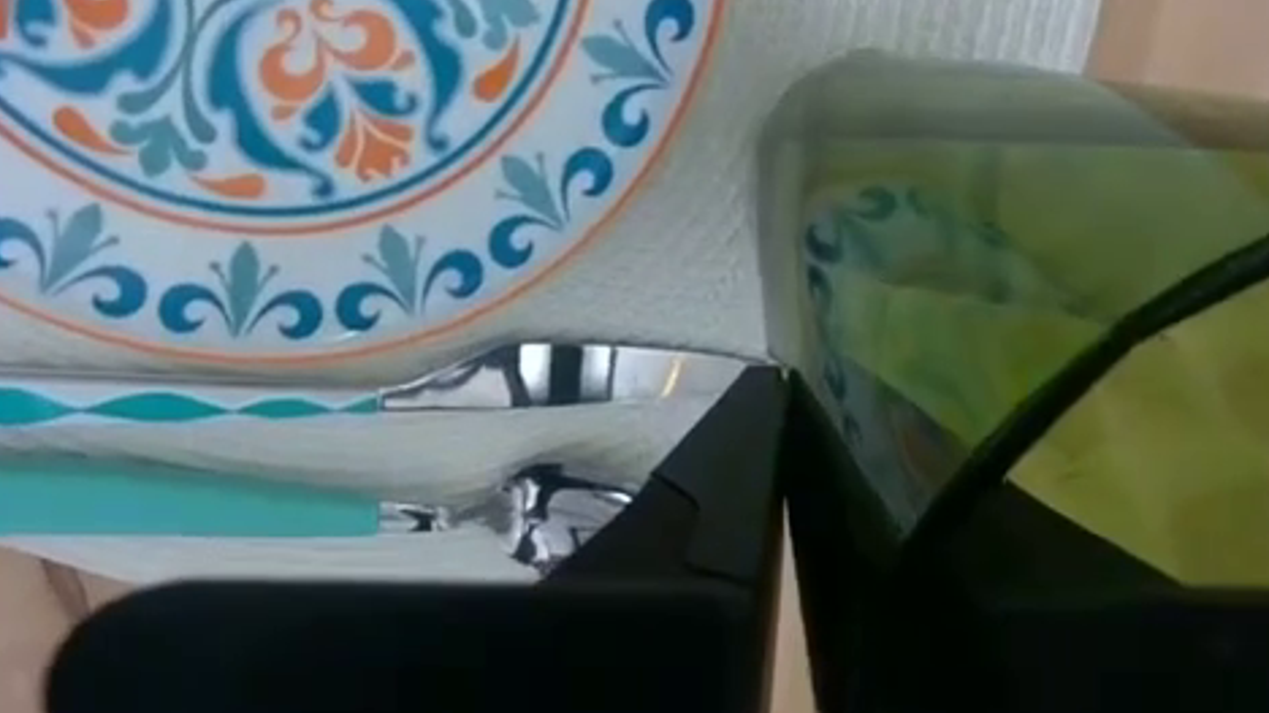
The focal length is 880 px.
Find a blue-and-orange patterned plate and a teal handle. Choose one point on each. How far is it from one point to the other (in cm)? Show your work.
Blue-and-orange patterned plate: at (277, 4), depth: about 18.7 cm
Teal handle: at (12, 492), depth: about 21.2 cm
Difference in the image plane: about 13.7 cm
Depth difference = 21.2 - 18.7 = 2.5 cm
Straight-line distance = sqrt(difference in the image plane^2 + depth difference^2) = sqrt(13.7^2 + 2.5^2) = 13.9 cm
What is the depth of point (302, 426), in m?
0.226
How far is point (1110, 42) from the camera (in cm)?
21.9
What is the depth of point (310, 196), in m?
0.200
